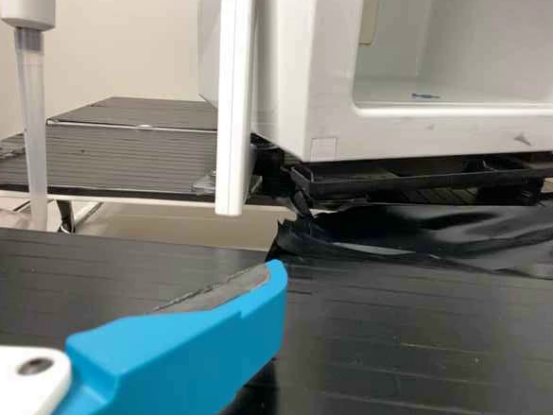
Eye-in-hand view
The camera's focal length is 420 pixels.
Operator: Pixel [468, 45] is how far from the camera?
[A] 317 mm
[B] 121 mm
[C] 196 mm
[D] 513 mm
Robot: [D] 513 mm
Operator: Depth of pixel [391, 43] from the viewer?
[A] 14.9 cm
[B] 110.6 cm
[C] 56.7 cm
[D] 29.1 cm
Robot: [C] 56.7 cm
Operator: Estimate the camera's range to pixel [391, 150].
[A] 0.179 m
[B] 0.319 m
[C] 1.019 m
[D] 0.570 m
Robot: [B] 0.319 m
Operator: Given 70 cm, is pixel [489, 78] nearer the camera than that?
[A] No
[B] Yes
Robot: [B] Yes
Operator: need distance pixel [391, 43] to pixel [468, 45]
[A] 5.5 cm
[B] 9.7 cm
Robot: [B] 9.7 cm
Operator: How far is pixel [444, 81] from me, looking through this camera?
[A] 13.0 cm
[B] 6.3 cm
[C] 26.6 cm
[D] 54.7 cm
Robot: [D] 54.7 cm
